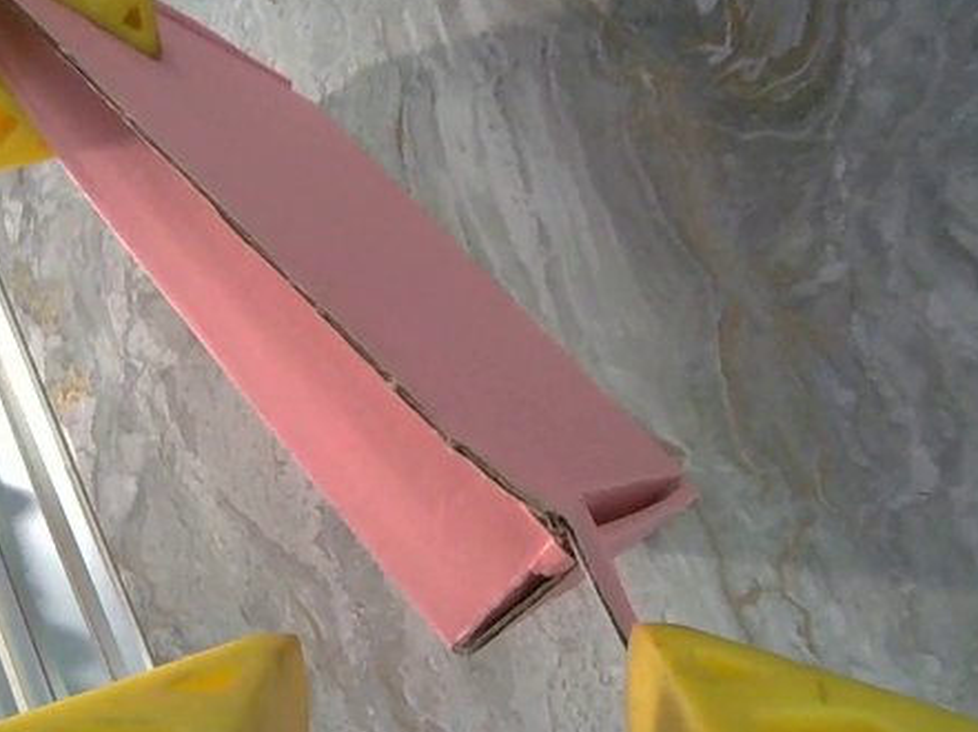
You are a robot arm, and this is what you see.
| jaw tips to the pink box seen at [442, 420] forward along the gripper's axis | 0.04 m |
